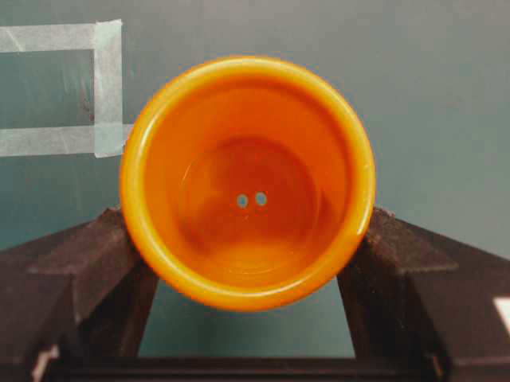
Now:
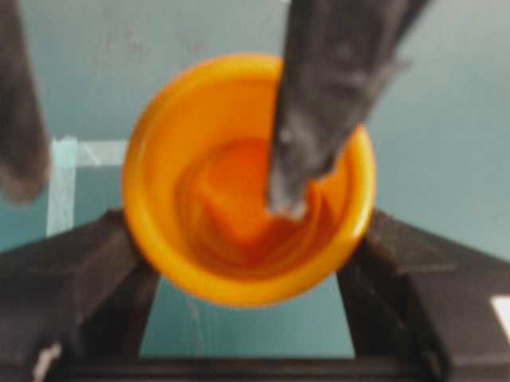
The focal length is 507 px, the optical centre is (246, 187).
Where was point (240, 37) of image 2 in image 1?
out of view
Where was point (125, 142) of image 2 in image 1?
[51, 26]
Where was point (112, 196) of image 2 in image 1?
[38, 84]
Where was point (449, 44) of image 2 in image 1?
out of view
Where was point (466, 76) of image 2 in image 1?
out of view
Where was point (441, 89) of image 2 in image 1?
out of view
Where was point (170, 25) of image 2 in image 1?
out of view
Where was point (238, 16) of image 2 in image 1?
out of view
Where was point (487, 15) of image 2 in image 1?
out of view
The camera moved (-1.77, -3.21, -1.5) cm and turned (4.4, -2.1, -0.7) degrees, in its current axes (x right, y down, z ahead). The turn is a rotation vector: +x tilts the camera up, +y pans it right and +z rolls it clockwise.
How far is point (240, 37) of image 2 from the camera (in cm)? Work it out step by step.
In image 1: out of view, so can't triangulate
Depth by eye ≈ 25.3 cm
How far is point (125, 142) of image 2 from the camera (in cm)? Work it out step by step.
In image 1: (51, 26)
Lens distortion: small
With the camera's turn undone = (51, 26) rotated by (-4.4, 2.1, 0.7) degrees = (78, 68)
Shift in y = 68 - 142 = -74 px
Pixels from centre = 68 - 187 = -119 px
Depth = (focal length × move down - pixels from centre × move ahead) / shift = (507 × (-3.21) - (-119) × (-1.5)) / (-74) = (-1627.47 - 178.5) / (-74) = -1805.97 / (-74) = 24.4 cm
